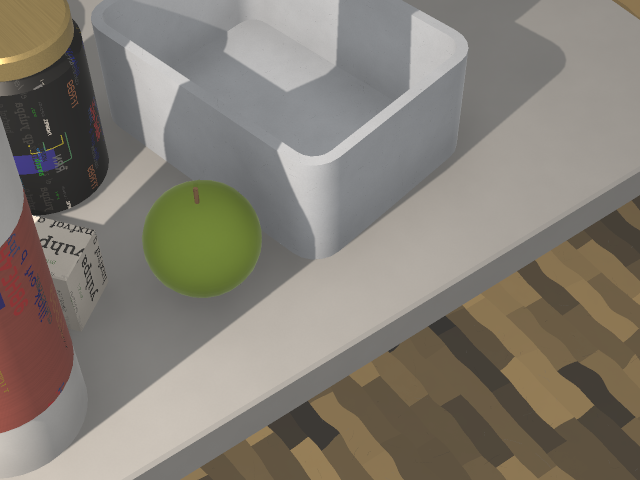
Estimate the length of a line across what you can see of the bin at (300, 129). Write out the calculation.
True size ≈ 20.1 cm
Edge pixels: (123, 129), (458, 129)
Size in the image = 458 − 123 = 335 px
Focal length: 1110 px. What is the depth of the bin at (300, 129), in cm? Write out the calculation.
Distance = focal length × true size / size in the image = 1110 × 20.1 / 335 = 66.6 cm
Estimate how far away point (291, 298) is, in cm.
59.3
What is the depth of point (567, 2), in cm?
75.1
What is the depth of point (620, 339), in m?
1.433
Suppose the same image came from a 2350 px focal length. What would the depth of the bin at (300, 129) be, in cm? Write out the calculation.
Distance = focal length × true size / size in the image = 2350 × 20.1 / 335 = 141.0 cm
